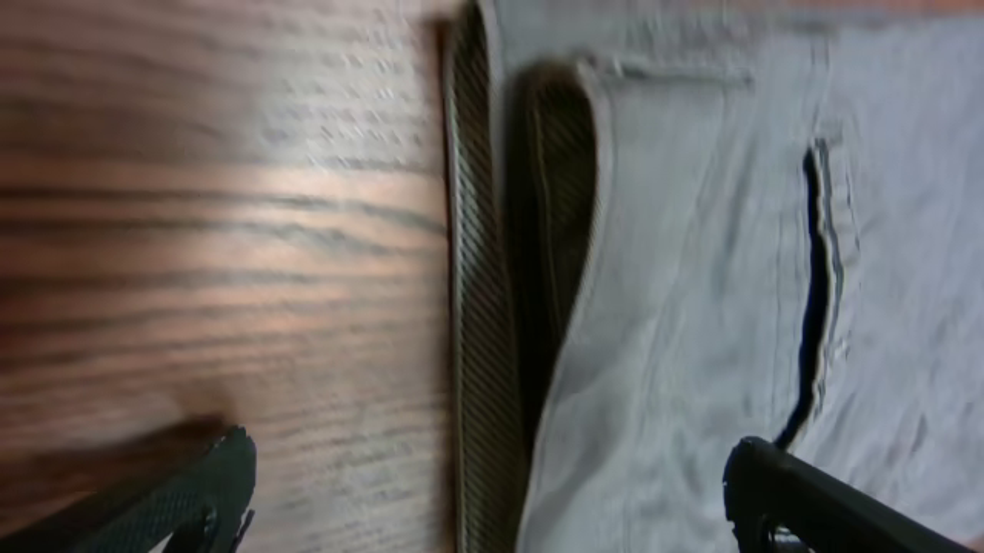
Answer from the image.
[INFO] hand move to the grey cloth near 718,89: Right: 5 centimeters, up: 6 centimeters and forward: 4 centimeters
